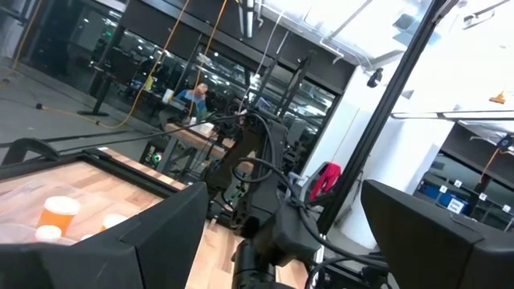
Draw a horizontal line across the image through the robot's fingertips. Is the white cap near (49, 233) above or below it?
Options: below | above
below
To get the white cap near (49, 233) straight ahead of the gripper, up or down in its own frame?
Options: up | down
down
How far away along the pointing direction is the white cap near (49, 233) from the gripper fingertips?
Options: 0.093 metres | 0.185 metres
0.185 metres
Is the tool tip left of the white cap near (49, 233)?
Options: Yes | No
No
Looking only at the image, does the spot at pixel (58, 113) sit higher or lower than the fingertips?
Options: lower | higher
higher
